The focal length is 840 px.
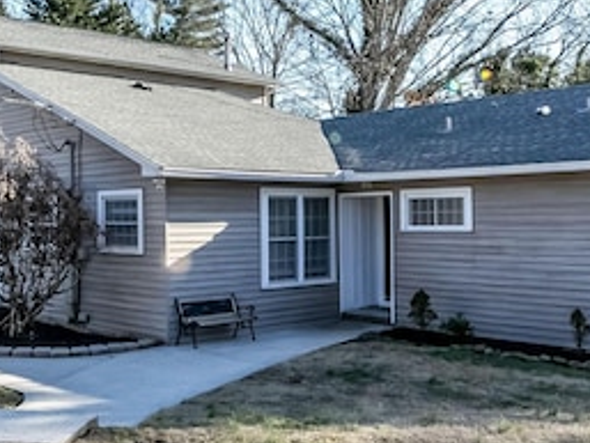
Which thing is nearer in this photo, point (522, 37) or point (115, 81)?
point (115, 81)

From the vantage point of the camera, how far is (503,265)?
12.7m

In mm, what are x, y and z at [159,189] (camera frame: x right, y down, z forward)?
(-1974, -480, 12392)

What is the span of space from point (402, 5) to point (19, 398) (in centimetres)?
2591

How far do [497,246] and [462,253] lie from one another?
643mm

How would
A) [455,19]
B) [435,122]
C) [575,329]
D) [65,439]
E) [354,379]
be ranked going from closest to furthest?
[65,439] → [354,379] → [575,329] → [435,122] → [455,19]

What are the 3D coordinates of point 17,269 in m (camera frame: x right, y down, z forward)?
(-4.05, 0.69, 12.49)

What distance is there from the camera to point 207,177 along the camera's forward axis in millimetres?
12599

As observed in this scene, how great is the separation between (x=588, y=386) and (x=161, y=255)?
244 inches

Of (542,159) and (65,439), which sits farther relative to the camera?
(542,159)

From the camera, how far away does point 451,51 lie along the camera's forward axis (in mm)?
32323

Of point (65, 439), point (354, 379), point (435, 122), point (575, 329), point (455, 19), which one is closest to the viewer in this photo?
point (65, 439)

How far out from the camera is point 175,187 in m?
12.5

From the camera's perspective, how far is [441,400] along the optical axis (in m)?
8.58

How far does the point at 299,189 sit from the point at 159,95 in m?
4.43

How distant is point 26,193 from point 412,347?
591 cm

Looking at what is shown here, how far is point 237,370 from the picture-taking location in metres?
10.3

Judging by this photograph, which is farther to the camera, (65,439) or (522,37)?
(522,37)

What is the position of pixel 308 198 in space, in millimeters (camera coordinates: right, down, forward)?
(246, -406, 14537)

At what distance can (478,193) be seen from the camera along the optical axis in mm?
13011

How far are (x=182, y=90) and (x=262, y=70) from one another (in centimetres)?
1911

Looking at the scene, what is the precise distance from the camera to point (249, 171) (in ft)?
42.8

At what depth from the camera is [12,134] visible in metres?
15.7
